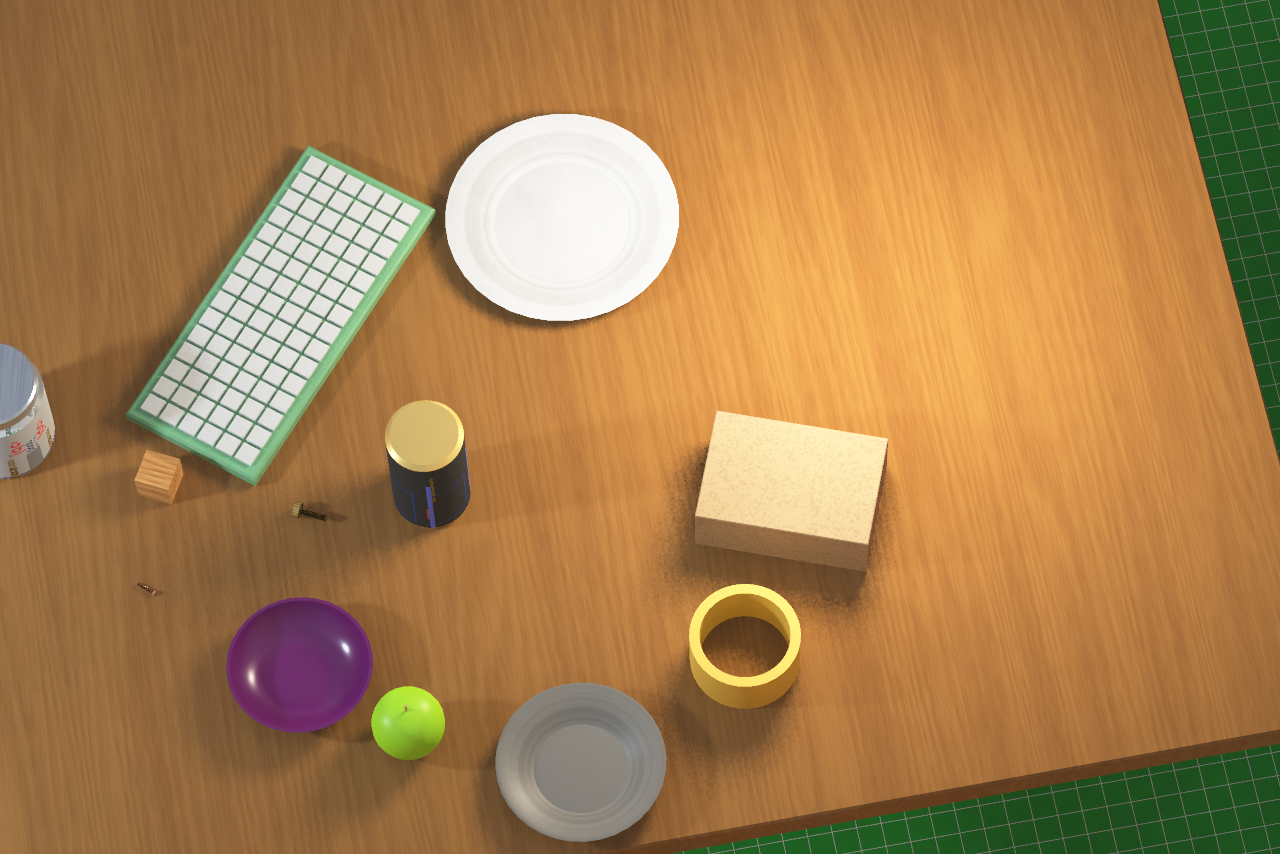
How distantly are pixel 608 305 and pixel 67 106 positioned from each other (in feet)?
1.722

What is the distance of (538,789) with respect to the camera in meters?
4.311

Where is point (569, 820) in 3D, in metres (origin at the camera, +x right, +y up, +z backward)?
(-0.058, -0.325, -4.293)

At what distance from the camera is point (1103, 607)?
437.6 centimetres

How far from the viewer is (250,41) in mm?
4629

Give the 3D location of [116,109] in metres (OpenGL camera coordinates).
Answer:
(-0.464, 0.281, -4.601)

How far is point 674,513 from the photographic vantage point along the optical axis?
442.2 centimetres

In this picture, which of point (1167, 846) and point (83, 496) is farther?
point (1167, 846)

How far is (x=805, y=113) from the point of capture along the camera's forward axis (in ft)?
15.047

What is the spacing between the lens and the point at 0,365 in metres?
4.376

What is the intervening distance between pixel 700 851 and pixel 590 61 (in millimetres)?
911

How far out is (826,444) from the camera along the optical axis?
14.383 feet

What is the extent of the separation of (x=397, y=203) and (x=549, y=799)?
1.872 feet

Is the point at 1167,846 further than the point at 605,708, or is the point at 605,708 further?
the point at 1167,846

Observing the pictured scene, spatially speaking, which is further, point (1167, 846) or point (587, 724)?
point (1167, 846)

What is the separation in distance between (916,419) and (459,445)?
41.1 centimetres

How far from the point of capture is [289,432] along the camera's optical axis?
14.617 ft
